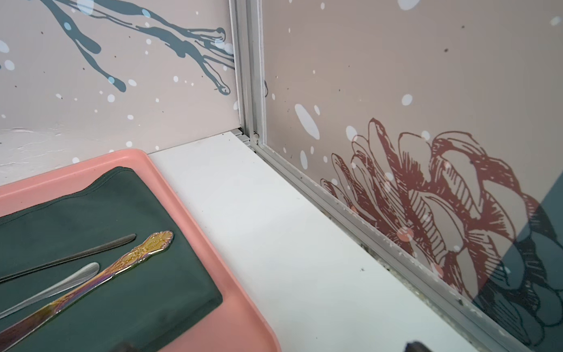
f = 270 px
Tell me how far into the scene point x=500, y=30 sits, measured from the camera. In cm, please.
That's 23.0 cm.
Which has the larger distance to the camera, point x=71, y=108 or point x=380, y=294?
Farther: point x=71, y=108
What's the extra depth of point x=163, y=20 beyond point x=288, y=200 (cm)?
Around 11.1 cm, I think.
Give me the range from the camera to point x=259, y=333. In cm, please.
It's about 20.0 cm away.
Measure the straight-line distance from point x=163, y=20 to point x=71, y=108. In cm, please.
Around 19.3 cm.
